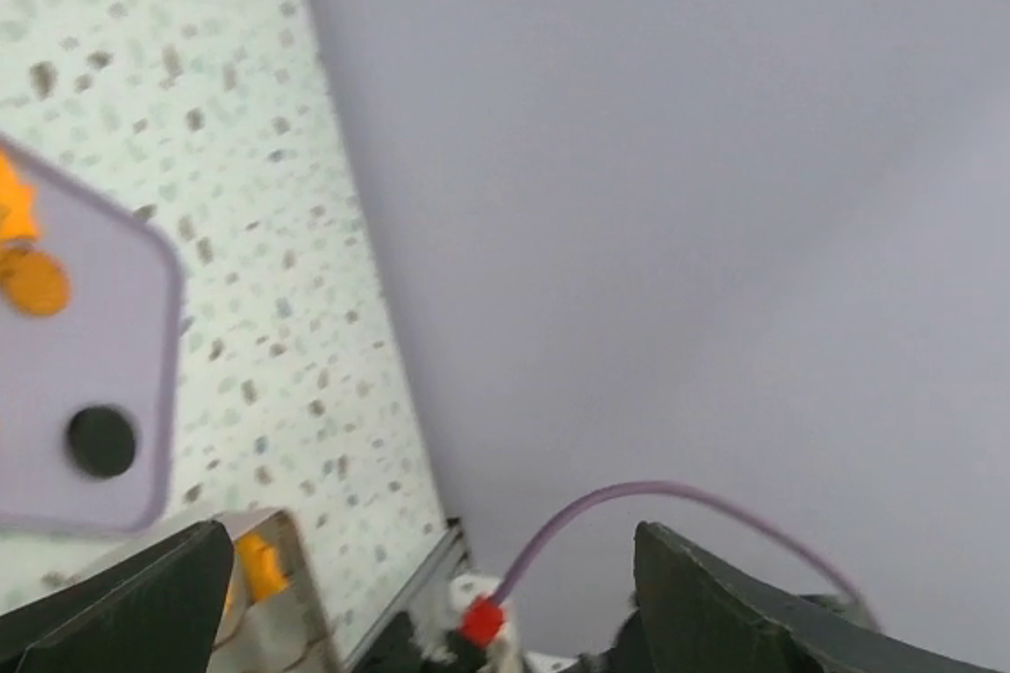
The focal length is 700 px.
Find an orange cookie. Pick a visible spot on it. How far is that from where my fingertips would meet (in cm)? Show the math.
Where the fingertips would meet: at (428, 532), depth ≈ 14.8 cm
Orange cookie: at (34, 284), depth ≈ 40.6 cm
Forward = object depth - fingertip depth = 40.6 - 14.8 = 25.8 cm
Right of the fingertips ≈ -24.6 cm
Down from the fingertips ≈ -10.2 cm
Total distance = √(forward² + right² + down²) = √(25.8² + (-24.6)² + (-10.2)²) = 37.1 cm
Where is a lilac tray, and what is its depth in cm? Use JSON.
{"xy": [106, 352], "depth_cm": 45.5}
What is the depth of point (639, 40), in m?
0.700
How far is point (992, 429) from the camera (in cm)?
69.6
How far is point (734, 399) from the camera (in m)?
0.774
